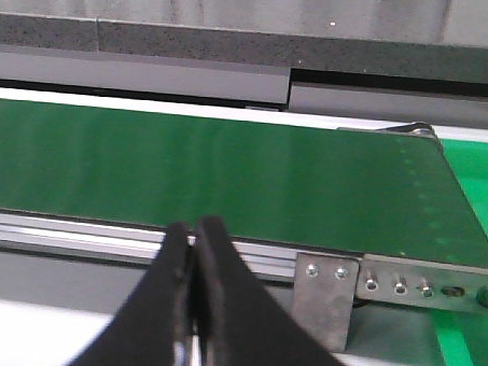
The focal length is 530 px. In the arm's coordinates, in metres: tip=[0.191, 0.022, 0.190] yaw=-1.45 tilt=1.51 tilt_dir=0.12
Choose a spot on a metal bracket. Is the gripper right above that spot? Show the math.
Metal bracket: at (325, 279)
Where the gripper would land: below the image
Offset right in the image ≈ 0.076 m
Offset up in the image ≈ 0.139 m
Image right, in the arm's axes = (cos(yaw), sin(yaw)) = (cos(-1.45), sin(-1.45)) = (0.121, -0.993)
Image up, in the arm's axes = (-sin(yaw), cos(yaw)) = (0.993, 0.121)
Move = offset right × image right + offset up × image up = 0.076 × (0.121, -0.993) + 0.139 × (0.993, 0.121) = (0.147, -0.059) m
Target = tip + move = (0.191, 0.022) + (0.147, -0.059) = (0.338, -0.037) m
Distance to move = √(0.147² + (-0.059)²) = 0.158 m
Lined up (within 0.02 m)? 0.158 ≥ 0.02, so no
